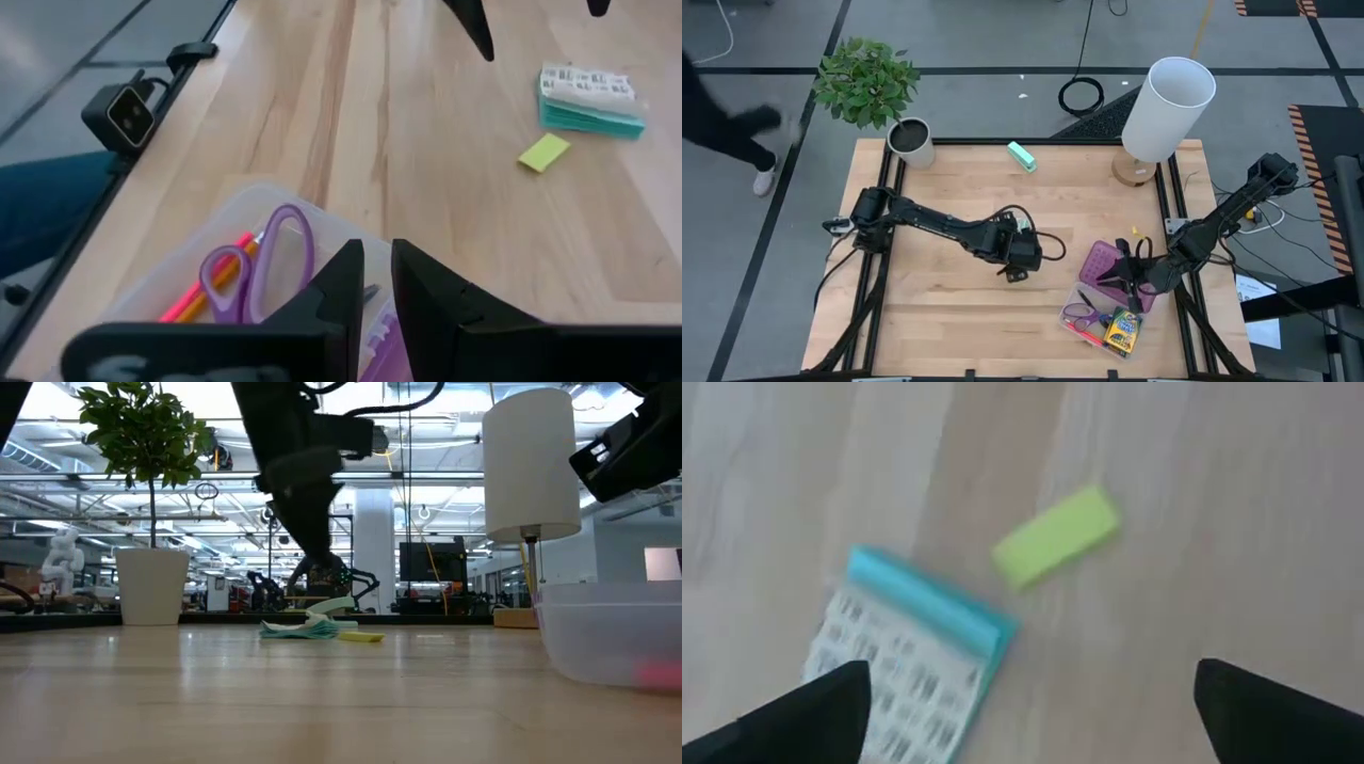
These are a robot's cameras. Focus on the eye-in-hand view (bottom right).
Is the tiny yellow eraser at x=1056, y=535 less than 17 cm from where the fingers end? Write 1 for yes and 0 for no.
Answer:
1
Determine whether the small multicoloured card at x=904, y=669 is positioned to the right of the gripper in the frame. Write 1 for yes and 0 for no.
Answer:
0
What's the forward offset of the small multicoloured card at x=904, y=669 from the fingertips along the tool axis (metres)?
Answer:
About 0.072 m along the axis.
